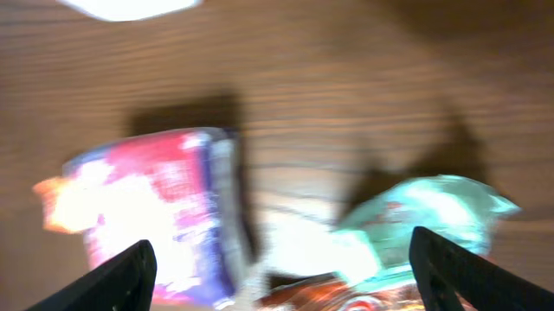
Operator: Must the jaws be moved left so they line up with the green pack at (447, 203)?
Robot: no
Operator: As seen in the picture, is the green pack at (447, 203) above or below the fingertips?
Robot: In the picture, the green pack at (447, 203) is above the fingertips.
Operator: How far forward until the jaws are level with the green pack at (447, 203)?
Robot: Estimated 7.0 cm.
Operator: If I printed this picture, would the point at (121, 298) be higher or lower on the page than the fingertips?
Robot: In the picture, the point at (121, 298) appears lower than the fingertips.
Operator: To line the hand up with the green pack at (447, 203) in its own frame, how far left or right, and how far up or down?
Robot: Move 10.4 cm to the right and 2.6 cm down.
